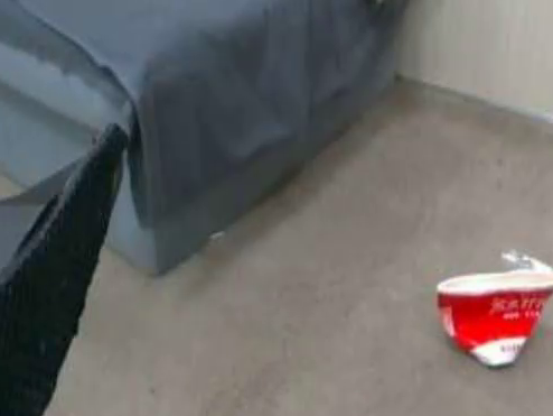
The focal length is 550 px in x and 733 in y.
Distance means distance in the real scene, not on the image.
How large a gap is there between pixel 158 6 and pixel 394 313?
0.461 m

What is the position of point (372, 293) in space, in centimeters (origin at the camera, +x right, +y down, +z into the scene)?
(14.0, 9.2, 78.9)

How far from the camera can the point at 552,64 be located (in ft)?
3.600

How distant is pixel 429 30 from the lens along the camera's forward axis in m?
1.242

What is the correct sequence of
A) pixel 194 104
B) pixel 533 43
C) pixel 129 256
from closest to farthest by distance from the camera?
pixel 194 104
pixel 129 256
pixel 533 43

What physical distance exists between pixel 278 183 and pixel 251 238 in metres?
0.139

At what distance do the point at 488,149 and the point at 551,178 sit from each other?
5.15 inches

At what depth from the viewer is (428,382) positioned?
0.664 meters

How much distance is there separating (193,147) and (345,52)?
0.365 meters

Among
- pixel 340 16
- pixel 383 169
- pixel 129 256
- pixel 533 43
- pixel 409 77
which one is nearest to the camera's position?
pixel 129 256

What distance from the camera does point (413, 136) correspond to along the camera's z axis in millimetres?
1122

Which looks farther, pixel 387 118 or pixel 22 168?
pixel 387 118

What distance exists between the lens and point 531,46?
1.112m

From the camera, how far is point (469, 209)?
0.929 m

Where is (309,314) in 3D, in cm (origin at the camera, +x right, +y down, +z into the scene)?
(4.8, 11.0, 76.3)

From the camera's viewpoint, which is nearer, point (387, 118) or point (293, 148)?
point (293, 148)

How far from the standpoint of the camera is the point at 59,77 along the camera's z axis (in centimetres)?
76.8

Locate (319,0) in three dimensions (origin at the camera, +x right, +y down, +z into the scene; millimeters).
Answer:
(73, -257, 899)

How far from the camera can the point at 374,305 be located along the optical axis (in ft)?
2.525

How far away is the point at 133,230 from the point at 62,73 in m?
0.188

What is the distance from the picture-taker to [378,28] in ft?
3.472

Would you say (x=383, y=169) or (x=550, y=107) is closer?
(x=383, y=169)

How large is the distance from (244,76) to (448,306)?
365mm
